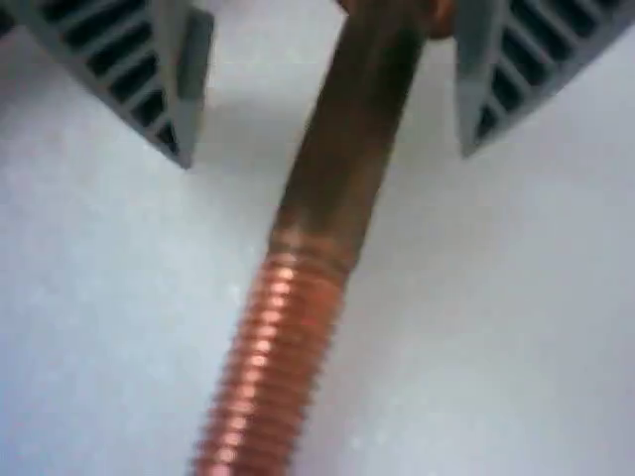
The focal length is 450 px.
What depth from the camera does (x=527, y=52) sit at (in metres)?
0.08

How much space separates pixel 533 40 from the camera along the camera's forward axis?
7.8 centimetres

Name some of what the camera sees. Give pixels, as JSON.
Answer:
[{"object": "copper bolt", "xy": [316, 249]}]

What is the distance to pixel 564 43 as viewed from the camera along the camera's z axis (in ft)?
0.25

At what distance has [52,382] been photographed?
6.11 inches

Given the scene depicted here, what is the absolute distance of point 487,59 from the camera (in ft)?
0.28
